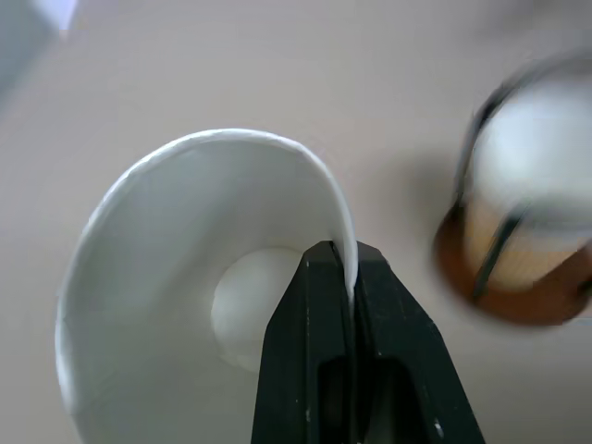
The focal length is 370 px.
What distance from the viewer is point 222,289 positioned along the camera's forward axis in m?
0.14

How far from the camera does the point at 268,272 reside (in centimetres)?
13.1

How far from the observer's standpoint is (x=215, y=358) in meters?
0.12

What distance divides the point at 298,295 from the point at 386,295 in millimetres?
16

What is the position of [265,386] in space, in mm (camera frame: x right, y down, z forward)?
(-5, 26, 57)

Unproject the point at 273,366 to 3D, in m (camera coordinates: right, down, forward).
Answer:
(-0.004, 0.023, 0.059)

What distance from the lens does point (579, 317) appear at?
0.23 m

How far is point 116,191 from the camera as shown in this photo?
77mm

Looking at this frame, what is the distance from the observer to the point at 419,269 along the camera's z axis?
262 mm

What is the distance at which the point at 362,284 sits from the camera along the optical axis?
0.223 ft

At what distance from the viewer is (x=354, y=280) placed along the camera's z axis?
0.07 meters

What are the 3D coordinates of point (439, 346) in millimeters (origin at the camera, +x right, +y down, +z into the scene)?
(24, 20, 60)

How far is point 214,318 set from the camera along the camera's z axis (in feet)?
0.43
